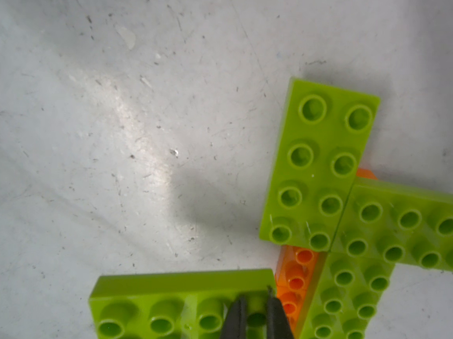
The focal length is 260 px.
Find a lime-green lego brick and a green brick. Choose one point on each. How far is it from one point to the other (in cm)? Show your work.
Lime-green lego brick: pixel (159, 316), depth ≈ 8.7 cm
Green brick: pixel (422, 228), depth ≈ 10.8 cm
Offset across the image ≈ 10.3 cm
Depth offset = 10.8 - 8.7 = 2.1 cm
Total distance = sqrt(offset across the image^2 + depth offset^2) = sqrt(10.3^2 + 2.1^2) = 10.5 cm
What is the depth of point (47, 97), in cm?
11.2
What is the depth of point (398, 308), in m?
0.154
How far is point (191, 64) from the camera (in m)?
0.107
